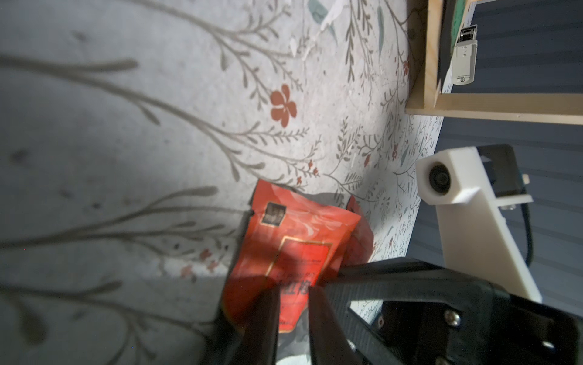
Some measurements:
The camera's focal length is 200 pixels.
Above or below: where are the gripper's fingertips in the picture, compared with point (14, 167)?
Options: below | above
below
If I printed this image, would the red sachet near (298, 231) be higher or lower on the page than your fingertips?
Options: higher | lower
higher
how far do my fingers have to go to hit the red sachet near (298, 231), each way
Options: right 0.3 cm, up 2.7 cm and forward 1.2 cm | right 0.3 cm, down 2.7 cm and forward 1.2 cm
right 0.3 cm, up 2.7 cm and forward 1.2 cm
